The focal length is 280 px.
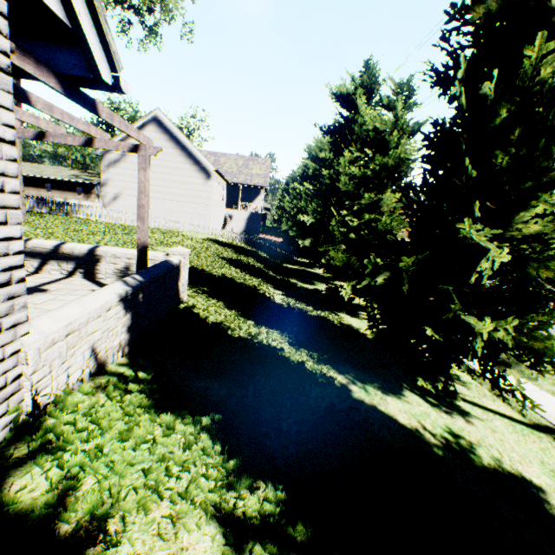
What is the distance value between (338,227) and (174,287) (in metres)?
7.45

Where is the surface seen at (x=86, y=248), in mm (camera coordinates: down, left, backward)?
(-717, 4721, -6852)

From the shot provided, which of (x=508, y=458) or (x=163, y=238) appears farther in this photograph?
(x=163, y=238)

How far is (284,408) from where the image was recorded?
4262 mm

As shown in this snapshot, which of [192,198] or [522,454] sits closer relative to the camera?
[522,454]

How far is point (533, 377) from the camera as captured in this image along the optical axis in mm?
4816

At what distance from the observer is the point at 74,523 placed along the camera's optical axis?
68.4 inches

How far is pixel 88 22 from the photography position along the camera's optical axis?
2596 millimetres

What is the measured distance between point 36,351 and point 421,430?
5485 millimetres

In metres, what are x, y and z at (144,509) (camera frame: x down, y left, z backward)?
(1.65, 0.95, -1.97)

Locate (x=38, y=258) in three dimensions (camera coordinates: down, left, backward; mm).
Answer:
(-461, 5905, -6859)

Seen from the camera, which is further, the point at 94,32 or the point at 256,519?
the point at 94,32

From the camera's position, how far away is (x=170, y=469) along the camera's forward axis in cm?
231

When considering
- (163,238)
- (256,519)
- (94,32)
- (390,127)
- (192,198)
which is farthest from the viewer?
(192,198)

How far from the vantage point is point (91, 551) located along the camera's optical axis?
1656 millimetres

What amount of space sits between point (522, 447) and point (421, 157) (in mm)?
6035

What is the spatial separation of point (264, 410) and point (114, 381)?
2032 millimetres

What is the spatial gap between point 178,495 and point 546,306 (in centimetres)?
626

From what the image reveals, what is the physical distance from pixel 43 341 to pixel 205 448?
176cm

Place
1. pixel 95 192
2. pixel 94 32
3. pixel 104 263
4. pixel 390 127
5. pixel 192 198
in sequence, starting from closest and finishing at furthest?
1. pixel 94 32
2. pixel 104 263
3. pixel 390 127
4. pixel 192 198
5. pixel 95 192

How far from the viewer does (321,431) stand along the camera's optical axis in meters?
3.97

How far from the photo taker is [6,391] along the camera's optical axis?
223 cm

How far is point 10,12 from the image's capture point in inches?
94.7
